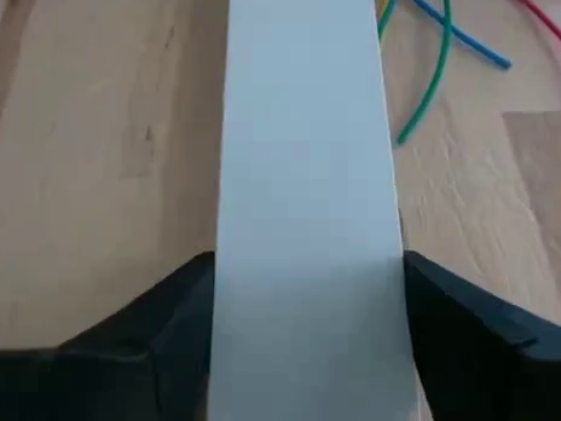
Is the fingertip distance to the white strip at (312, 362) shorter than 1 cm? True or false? false
